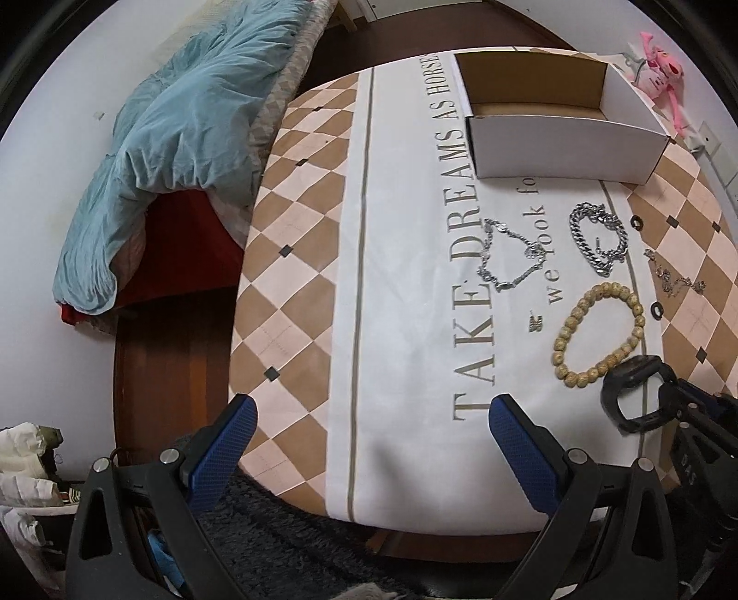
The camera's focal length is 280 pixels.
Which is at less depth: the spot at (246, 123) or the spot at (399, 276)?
The spot at (399, 276)
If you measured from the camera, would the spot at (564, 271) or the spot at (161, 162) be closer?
The spot at (564, 271)
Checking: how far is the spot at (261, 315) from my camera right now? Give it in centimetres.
Roughly 26 cm
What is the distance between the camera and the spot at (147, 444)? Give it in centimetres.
Roughly 100 cm
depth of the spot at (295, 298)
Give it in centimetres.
Roughly 25 cm
